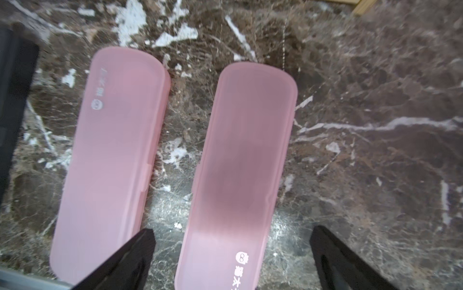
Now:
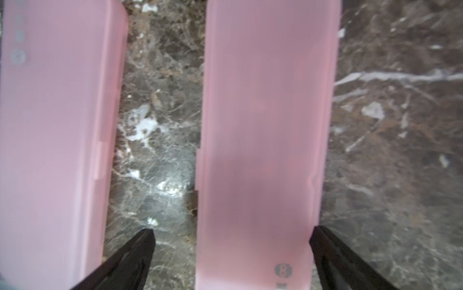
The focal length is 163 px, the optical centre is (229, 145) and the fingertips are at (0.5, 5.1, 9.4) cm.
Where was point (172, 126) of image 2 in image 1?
[197, 153]
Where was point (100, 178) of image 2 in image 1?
[143, 191]
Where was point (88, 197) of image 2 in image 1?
[134, 205]
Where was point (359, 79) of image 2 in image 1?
[323, 127]
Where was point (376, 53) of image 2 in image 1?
[332, 111]
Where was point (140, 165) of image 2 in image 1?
[172, 181]
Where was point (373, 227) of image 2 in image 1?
[338, 228]
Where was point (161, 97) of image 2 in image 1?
[191, 133]
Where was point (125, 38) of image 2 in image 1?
[168, 92]
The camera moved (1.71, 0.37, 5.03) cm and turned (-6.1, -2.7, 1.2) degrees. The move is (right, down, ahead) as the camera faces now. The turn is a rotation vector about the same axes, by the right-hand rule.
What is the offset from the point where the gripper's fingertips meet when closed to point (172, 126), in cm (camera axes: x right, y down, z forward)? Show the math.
In image 1: (197, 153)
Lens distortion: small
Corrected for the turn = (197, 153) rotated by (6.1, 2.7, -1.2) degrees = (205, 136)
Disparity in x = 205 − 172 = 33 px
Pixels from centre = 205 − 229 = -24 px
Depth = (focal length × move right − pixels from centre × move ahead) / disparity = (163 × 1.71 − (-24) × 5.03) / 33 = (278.73 − (-120.72)) / 33 = 399.45 / 33 = 12.1 cm
Right of the camera = (x − centre x) × depth / focal length = (172 − 229) × 12.1 / 163 = -4.2 cm
Down from the camera = (y − centre y) × depth / focal length = (126 − 145) × 12.1 / 163 = -1.4 cm
From the fingertips = (right, down, depth) − fingertips = (-4.2, -1.4, 12.1) − (0.5, 5.1, 9.4) = (-4.7, -6.5, 2.7) cm
Between the fingers? no
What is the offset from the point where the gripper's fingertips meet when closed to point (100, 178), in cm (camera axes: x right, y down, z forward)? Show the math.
In image 1: (143, 191)
Lens distortion: small
Corrected for the turn = (143, 191) rotated by (6.1, 2.7, -1.2) degrees = (155, 174)
Disparity in x = 155 − 100 = 55 px
Pixels from centre = 155 − 229 = -74 px
Depth = (focal length × move right − pixels from centre × move ahead) / disparity = (163 × 1.71 − (-74) × 5.03) / 55 = (278.73 − (-372.22)) / 55 = 650.95 / 55 = 11.8 cm
Right of the camera = (x − centre x) × depth / focal length = (100 − 229) × 11.8 / 163 = -9.3 cm
Down from the camera = (y − centre y) × depth / focal length = (178 − 145) × 11.8 / 163 = 2.4 cm
From the fingertips = (right, down, depth) − fingertips = (-9.3, 2.4, 11.8) − (0.5, 5.1, 9.4) = (-9.8, -2.7, 2.4) cm
Between the fingers? no
